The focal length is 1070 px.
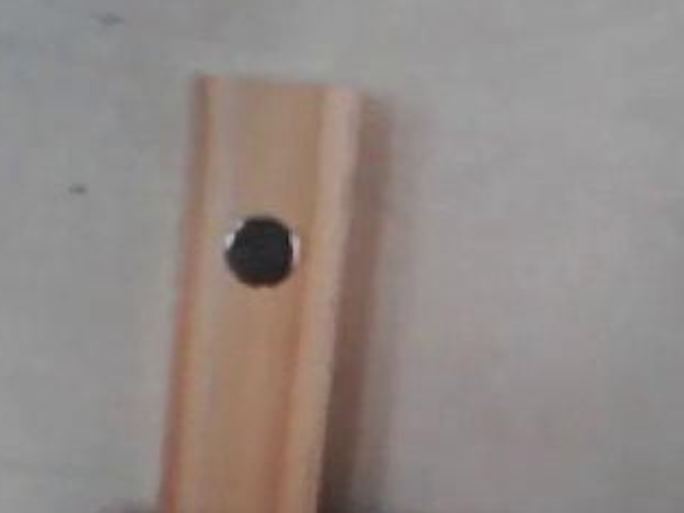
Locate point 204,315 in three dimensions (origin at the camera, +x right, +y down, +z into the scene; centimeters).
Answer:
(-1.4, 0.6, 10.9)

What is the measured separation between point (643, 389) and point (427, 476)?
2.6 cm

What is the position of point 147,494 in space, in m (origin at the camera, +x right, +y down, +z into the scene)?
(-0.023, 0.028, 0.125)

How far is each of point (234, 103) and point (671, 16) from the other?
1.80 inches

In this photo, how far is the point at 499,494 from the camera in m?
0.125

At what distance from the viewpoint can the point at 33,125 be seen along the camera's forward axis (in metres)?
0.118

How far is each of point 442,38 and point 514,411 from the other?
4.2 centimetres

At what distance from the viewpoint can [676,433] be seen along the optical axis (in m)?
0.124

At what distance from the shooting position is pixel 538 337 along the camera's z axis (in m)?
0.122

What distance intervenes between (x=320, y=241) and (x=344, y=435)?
0.025 m

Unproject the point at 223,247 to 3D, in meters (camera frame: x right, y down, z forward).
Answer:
(-0.012, -0.001, 0.111)

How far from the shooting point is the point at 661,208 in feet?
0.395

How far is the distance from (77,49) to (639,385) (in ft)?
0.237

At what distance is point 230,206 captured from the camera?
11.2 centimetres

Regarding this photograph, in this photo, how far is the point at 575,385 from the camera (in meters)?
0.123

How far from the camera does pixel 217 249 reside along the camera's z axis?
0.111 m

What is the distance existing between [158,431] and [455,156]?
0.151 ft

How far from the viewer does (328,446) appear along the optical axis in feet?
0.408
